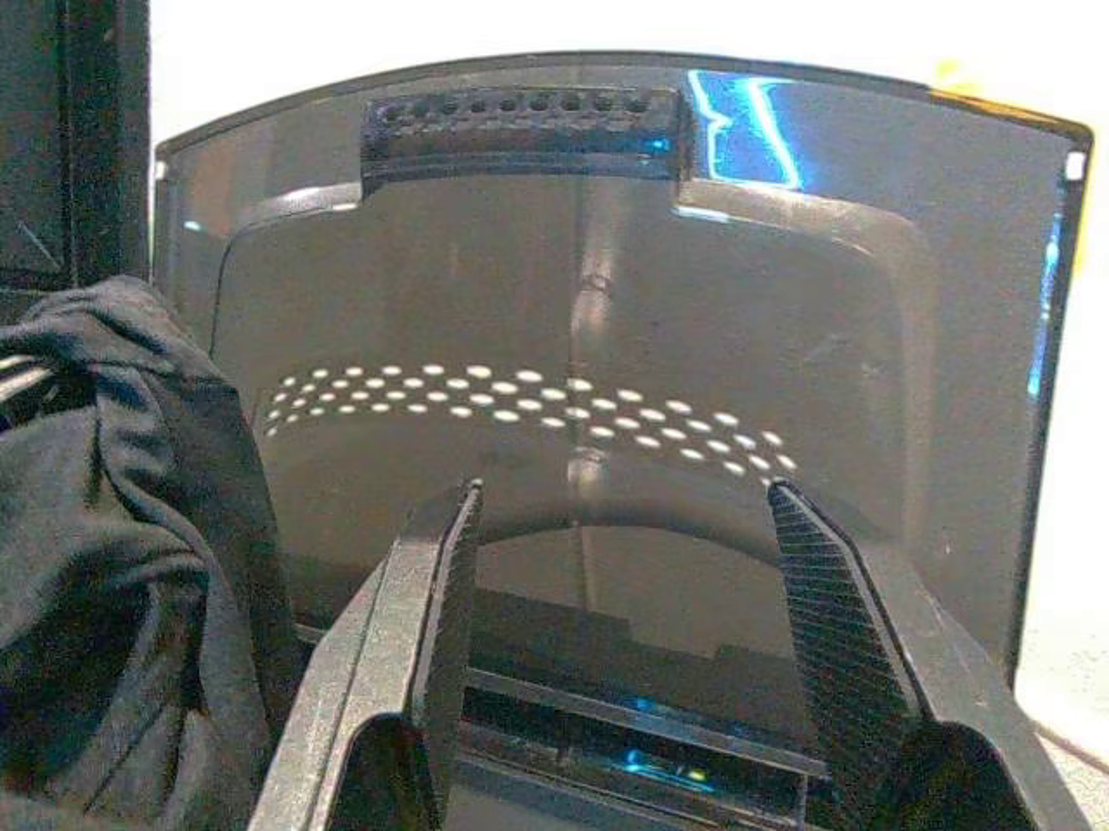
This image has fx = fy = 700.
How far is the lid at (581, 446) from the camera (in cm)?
29.9
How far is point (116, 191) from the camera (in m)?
0.546
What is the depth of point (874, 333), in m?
0.258
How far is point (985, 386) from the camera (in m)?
0.252
